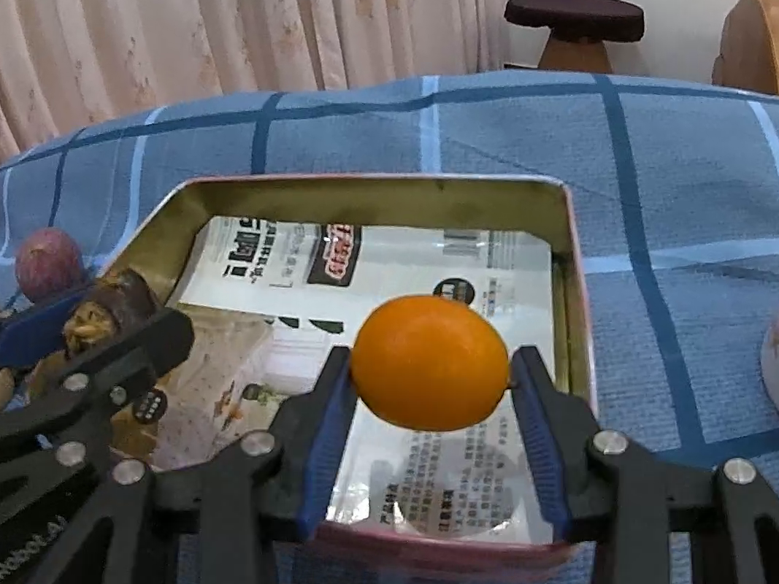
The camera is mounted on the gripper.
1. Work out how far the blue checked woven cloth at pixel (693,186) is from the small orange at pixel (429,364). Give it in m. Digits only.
0.188
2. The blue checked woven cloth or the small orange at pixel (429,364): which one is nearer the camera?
small orange
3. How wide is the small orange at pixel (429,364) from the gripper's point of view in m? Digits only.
0.039
